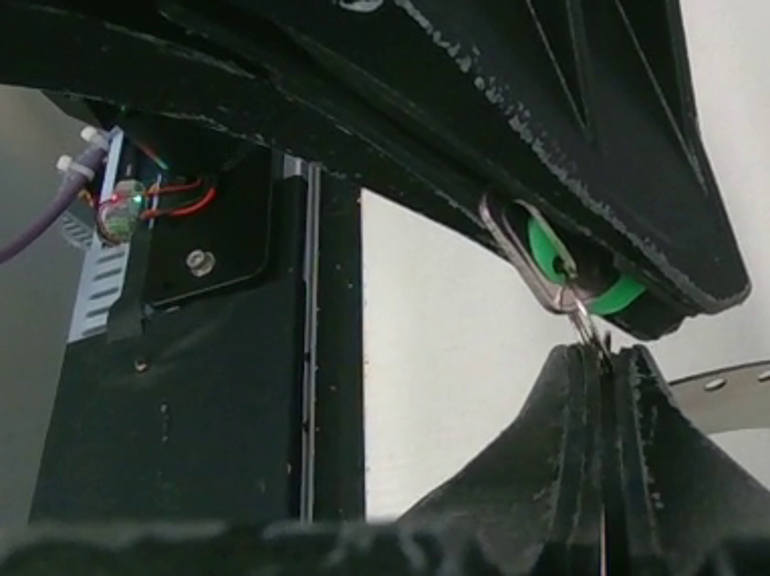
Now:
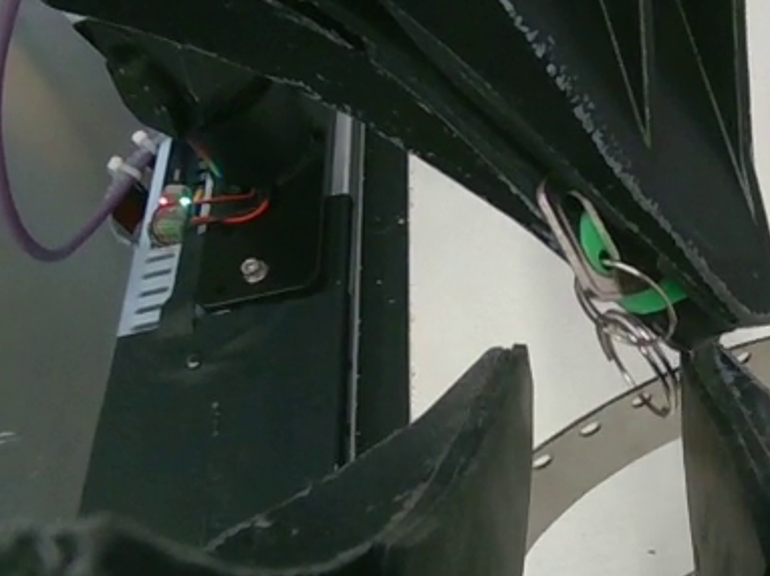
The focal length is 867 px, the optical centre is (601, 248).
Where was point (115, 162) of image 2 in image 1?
[65, 161]
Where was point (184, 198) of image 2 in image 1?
[136, 193]
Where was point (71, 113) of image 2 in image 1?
[24, 116]
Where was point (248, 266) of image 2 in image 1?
[194, 259]
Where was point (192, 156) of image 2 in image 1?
[138, 149]
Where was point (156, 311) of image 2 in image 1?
[105, 313]
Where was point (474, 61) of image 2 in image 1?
moved
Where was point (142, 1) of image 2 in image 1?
moved
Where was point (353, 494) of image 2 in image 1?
on the gripper
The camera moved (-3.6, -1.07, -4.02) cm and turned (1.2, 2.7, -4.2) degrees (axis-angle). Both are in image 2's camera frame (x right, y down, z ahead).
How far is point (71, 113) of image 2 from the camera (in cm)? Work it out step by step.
Match in image 1: (24, 116)
Lens distortion: small
Corrected for the turn = (24, 116) rotated by (-1.2, -2.7, 4.2) degrees = (-24, 86)
Parallax in x = -24 - 71 = -95 px
Pixels from centre = -24 - 601 = -625 px
Depth = (focal length * move right - pixels from centre * move ahead) / parallax = (867 * (-3.6) - (-625) * (-4.02)) / (-95) = (-3121.2 - 2512.5) / (-95) = -5633.7 / (-95) = 59.3 cm
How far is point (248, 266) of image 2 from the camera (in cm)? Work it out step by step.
Match in image 1: (194, 259)
Lens distortion: small
Corrected for the turn = (194, 259) rotated by (-1.2, -2.7, 4.2) degrees = (143, 246)
Parallax in x = 143 - 248 = -105 px
Pixels from centre = 143 - 601 = -458 px
Depth = (focal length * move right - pixels from centre * move ahead) / parallax = (867 * (-3.6) - (-458) * (-4.02)) / (-105) = (-3121.2 - 1841.16) / (-105) = -4962.36 / (-105) = 47.3 cm
